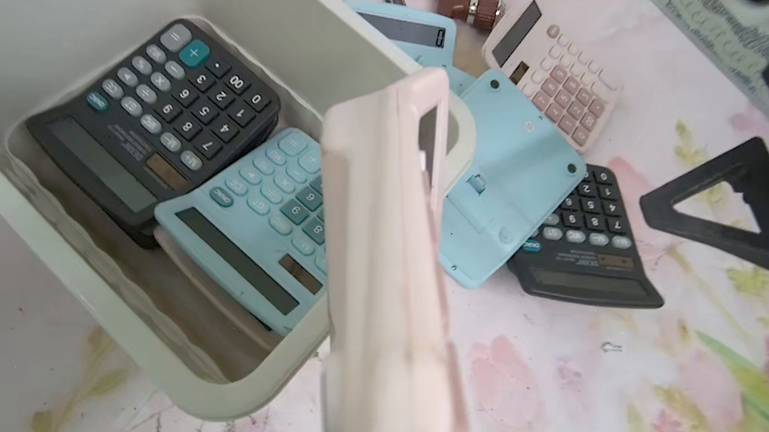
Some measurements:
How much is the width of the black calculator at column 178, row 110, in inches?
5.7

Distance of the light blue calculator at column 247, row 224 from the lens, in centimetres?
32.5

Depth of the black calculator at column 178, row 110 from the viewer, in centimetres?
35.3

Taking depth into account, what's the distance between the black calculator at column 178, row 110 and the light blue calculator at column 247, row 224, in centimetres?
10.5

